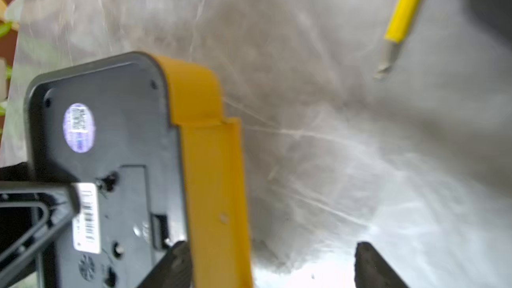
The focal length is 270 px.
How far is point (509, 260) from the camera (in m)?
0.114
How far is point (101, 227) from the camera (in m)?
0.134
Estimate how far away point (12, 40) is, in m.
0.527
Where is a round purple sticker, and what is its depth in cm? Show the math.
Position in the image: (78, 116)
Edges: (79, 103), (79, 152)
Size in the image = 152 − 103 = 49 px
Real size ≈ 2.4 cm
Distance from the camera = focal length × real size / size in the image = 270 × 2.4 / 49 = 13.2 cm
